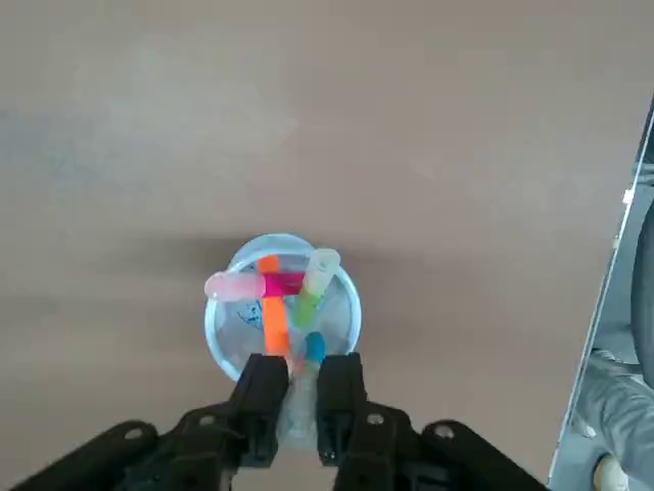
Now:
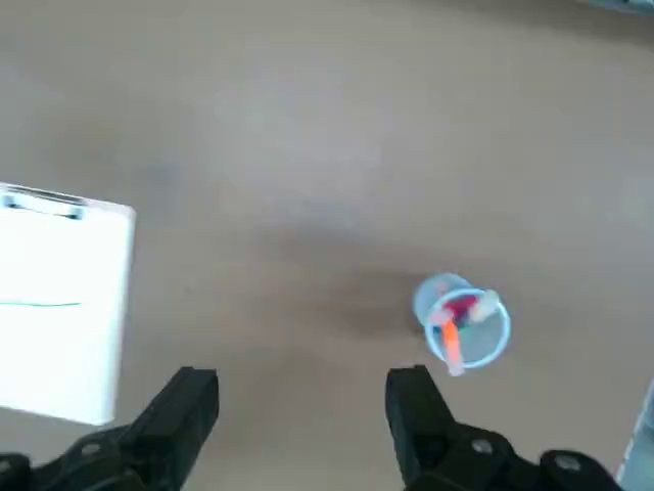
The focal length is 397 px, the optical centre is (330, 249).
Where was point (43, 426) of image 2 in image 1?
out of view
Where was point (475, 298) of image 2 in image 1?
[299, 263]
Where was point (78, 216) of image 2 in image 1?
out of view
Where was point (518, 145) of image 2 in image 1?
[373, 17]
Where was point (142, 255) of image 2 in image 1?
out of view
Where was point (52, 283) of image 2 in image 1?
out of view
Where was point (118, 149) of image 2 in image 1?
out of view
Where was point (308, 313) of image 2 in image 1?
[34, 318]
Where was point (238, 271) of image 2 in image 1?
out of view
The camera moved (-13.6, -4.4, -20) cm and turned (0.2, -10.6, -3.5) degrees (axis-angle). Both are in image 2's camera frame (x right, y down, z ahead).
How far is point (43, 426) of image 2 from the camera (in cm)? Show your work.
Same point in image 1: out of view, so can't triangulate
Depth ≈ 55.6 cm
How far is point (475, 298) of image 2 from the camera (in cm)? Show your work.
Same point in image 1: (299, 263)
Lens distortion: small
With the camera's turn undone = (299, 263) rotated by (-0.2, 10.6, 3.5) degrees = (372, 265)
Parallax in x = 372 − 475 = -103 px
Pixels from centre = 372 − 330 = 42 px
Depth = (focal length × move right − pixels from centre × move ahead) ÷ parallax = (397 × (-13.6) − 42 × (-20)) ÷ (-103) = (-5399.2 − (-840)) ÷ (-103) = -4559.2 ÷ (-103) = 44.3 cm
